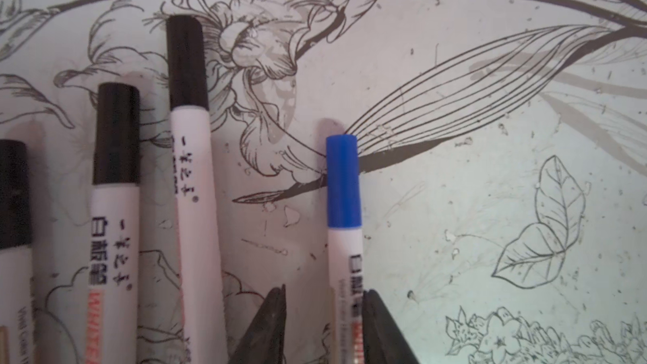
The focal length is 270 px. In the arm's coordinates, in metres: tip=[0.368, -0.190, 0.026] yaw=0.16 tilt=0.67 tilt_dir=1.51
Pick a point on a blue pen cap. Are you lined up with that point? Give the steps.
Blue pen cap: at (344, 209)
Where the gripper would land, going straight down: (314, 293)
Error right in the image ≈ 0.010 m
Error up in the image ≈ 0.031 m
Image right, in the arm's axes = (cos(yaw), sin(yaw)) = (cos(0.16), sin(0.16)) = (0.987, 0.159)
Image up, in the arm's axes = (-sin(yaw), cos(yaw)) = (-0.159, 0.987)
Move = error right × image right + error up × image up = 0.010 × (0.987, 0.159) + 0.031 × (-0.159, 0.987) = (0.005, 0.032) m
Goal = tip + move = (0.368, -0.190) + (0.005, 0.032) = (0.373, -0.158) m
Length of the move = √(0.005² + 0.032²) = 0.032 m
Lined up (within 0.02 m)? 0.032 ≥ 0.02, so no
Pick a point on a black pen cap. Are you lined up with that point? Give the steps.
Black pen cap: at (116, 148)
Where the gripper would land, going straight down: (314, 293)
Error right in the image ≈ -0.072 m
Error up in the image ≈ 0.051 m
Image right, in the arm's axes = (cos(yaw), sin(yaw)) = (cos(0.16), sin(0.16)) = (0.987, 0.159)
Image up, in the arm's axes = (-sin(yaw), cos(yaw)) = (-0.159, 0.987)
Move = error right × image right + error up × image up = -0.072 × (0.987, 0.159) + 0.051 × (-0.159, 0.987) = (-0.079, 0.039) m
Goal = tip + move = (0.368, -0.190) + (-0.079, 0.039) = (0.289, -0.151) m
Length of the move = √((-0.079)² + 0.039²) = 0.088 m
Lined up (within 0.02 m)? 0.088 ≥ 0.02, so no
